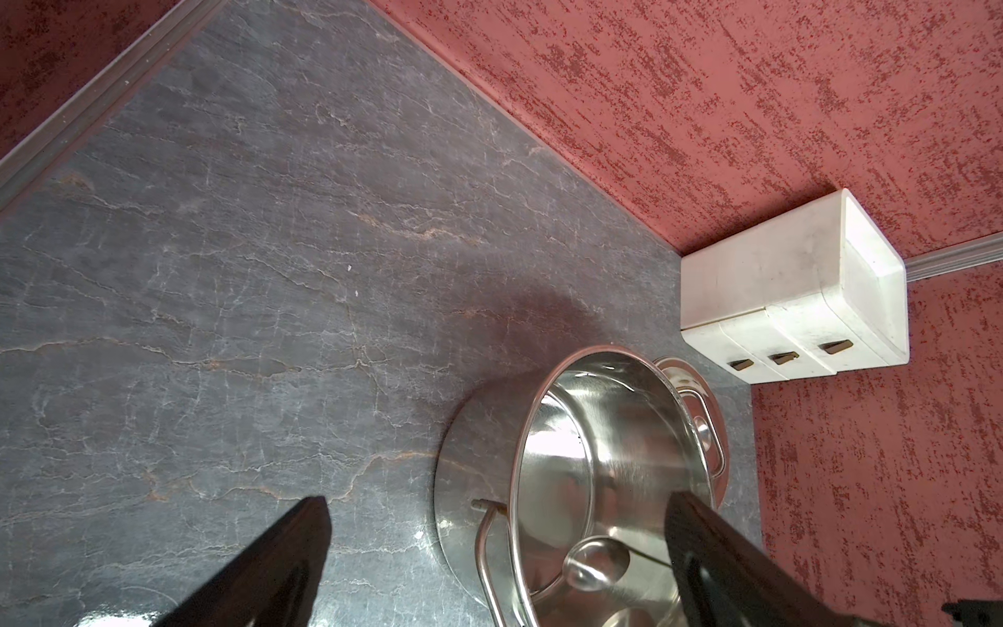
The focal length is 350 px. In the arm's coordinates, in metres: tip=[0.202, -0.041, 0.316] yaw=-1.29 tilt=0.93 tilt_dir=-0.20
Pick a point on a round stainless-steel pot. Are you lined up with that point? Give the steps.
Round stainless-steel pot: at (572, 449)
Where the gripper would land if lowered vertically: (333, 459)
Error right in the image: about 0.311 m
Error up in the image: about 0.002 m
Image right, in the arm's axes = (cos(yaw), sin(yaw)) = (cos(-1.29), sin(-1.29)) = (0.277, -0.961)
Image up, in the arm's axes = (-sin(yaw), cos(yaw)) = (0.961, 0.277)
Move = error right * image right + error up * image up = 0.311 * (0.277, -0.961) + 0.002 * (0.961, 0.277) = (0.088, -0.298) m
Target = tip + move = (0.202, -0.041) + (0.088, -0.298) = (0.290, -0.339) m
Length of the move = sqrt(0.088^2 + (-0.298)^2) = 0.311 m
Lined up (within 0.02 m)? 0.311 >= 0.02, so no
